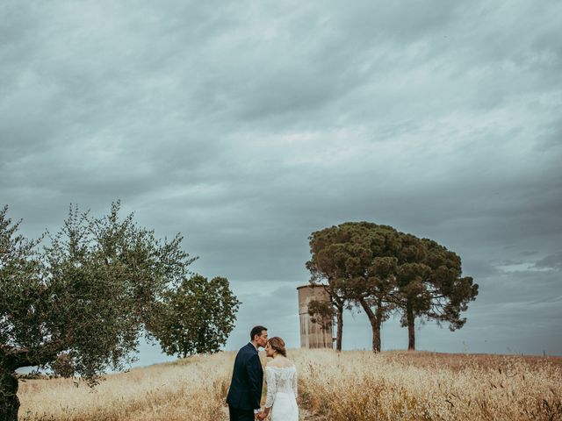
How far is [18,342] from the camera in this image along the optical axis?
14.5 m

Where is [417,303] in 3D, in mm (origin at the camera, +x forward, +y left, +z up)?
(43031, -11366, -7784)

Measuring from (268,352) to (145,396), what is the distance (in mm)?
12895

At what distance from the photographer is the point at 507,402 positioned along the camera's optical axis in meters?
10.3

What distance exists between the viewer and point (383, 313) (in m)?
43.8

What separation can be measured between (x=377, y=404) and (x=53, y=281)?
953 cm

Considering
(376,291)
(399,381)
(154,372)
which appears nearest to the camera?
(399,381)

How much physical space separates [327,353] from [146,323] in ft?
52.7

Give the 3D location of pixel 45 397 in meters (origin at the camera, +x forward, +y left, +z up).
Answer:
(23.78, 10.85, -8.62)

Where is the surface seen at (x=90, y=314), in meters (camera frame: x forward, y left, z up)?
(15.09, 5.55, -3.04)

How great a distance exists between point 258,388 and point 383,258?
33.5 metres

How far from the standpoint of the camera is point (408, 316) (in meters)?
44.6

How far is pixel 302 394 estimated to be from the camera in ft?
64.3

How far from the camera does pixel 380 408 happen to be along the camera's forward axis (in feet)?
43.5

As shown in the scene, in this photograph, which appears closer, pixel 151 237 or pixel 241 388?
pixel 241 388

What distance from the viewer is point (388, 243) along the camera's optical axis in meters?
45.5

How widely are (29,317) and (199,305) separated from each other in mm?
28985

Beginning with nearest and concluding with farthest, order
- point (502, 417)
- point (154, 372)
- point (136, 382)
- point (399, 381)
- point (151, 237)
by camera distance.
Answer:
point (502, 417) → point (399, 381) → point (151, 237) → point (136, 382) → point (154, 372)

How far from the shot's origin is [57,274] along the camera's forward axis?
1477 centimetres

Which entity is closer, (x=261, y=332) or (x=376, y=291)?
(x=261, y=332)

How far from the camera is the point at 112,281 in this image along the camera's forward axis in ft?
53.0

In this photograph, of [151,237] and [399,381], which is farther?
[151,237]

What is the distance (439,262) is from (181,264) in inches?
1191
